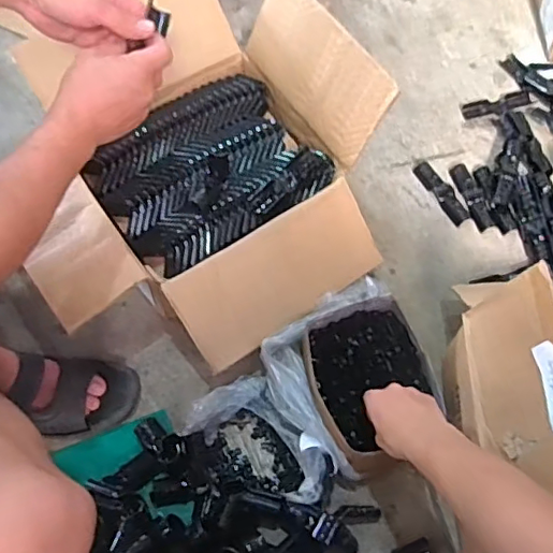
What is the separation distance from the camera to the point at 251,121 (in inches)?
37.08

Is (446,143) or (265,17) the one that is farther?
(446,143)

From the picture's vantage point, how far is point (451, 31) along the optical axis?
119.5cm

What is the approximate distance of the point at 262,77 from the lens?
96.7 cm

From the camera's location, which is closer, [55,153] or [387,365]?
[55,153]

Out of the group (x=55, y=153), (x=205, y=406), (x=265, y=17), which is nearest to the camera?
(x=55, y=153)

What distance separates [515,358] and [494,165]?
46.3cm

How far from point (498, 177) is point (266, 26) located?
43.6cm

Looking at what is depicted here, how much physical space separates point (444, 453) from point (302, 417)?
239 millimetres

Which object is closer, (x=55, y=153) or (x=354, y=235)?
(x=55, y=153)

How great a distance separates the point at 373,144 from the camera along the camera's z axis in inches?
41.79

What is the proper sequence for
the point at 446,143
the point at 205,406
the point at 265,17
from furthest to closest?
the point at 446,143 → the point at 265,17 → the point at 205,406

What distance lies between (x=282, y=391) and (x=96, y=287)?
0.277m

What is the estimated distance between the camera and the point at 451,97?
3.678ft

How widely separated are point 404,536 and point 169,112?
70.6 centimetres

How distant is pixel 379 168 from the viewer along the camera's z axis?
3.404 ft

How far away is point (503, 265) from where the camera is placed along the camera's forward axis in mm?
948

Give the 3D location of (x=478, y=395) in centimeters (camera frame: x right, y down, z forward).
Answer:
(24.0, 14.4, 70.1)

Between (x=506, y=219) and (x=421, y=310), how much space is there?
0.716 ft

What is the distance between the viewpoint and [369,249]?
2.866 ft

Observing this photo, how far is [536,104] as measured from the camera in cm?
110.2

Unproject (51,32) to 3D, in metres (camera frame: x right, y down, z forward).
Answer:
(-0.250, -0.265, 0.707)

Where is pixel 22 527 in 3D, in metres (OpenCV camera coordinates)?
(-0.182, 0.180, 0.409)
